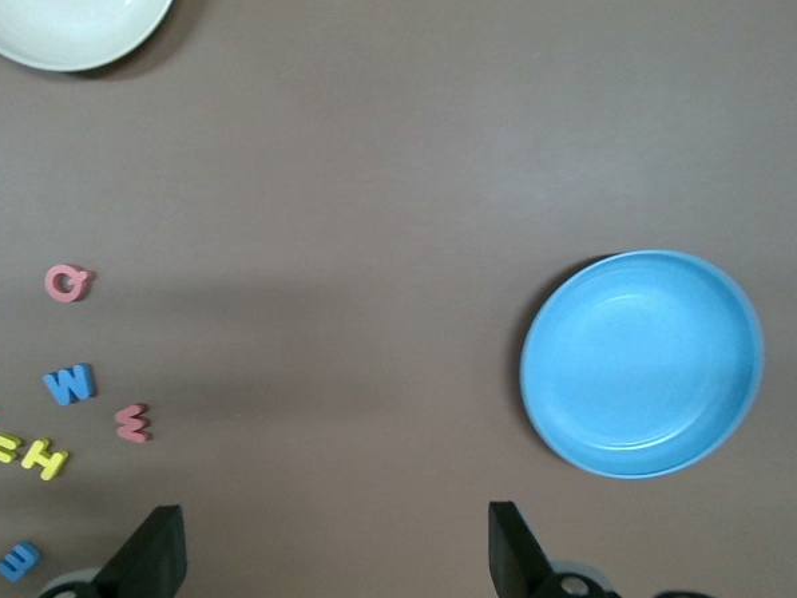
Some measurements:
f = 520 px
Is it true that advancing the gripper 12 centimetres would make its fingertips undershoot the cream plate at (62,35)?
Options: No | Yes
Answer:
Yes
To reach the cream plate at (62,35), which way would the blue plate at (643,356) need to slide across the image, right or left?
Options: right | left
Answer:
left
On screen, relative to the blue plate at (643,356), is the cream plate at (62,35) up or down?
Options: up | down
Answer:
up
